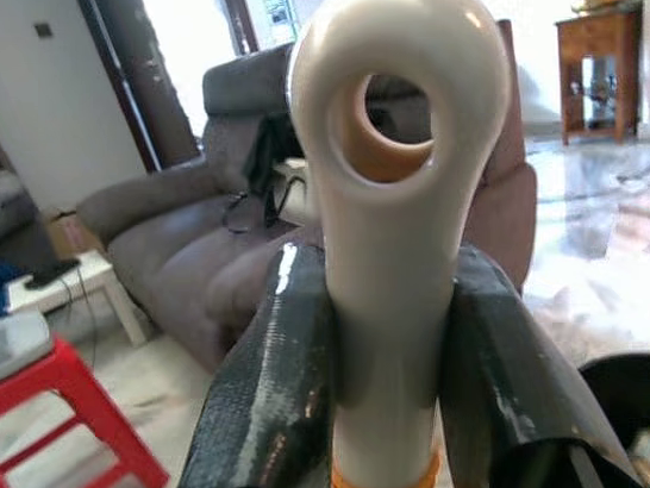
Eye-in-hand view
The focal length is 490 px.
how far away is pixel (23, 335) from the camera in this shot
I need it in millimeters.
1040 mm.
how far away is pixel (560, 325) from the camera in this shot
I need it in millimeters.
1316 mm.
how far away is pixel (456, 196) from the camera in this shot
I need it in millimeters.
66 mm.
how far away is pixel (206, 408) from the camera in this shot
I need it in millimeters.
68 mm.
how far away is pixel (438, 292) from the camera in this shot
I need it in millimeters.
74 mm.
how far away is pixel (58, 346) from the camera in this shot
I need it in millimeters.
1020 mm.
